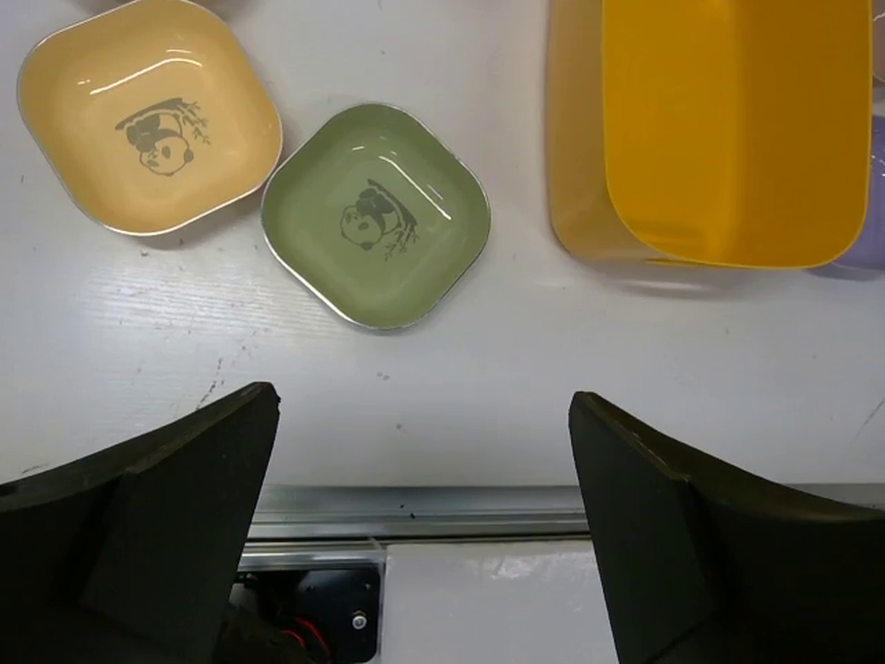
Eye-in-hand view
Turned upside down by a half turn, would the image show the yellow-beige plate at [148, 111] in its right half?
Yes.
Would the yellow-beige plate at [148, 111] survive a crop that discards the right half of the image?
Yes.
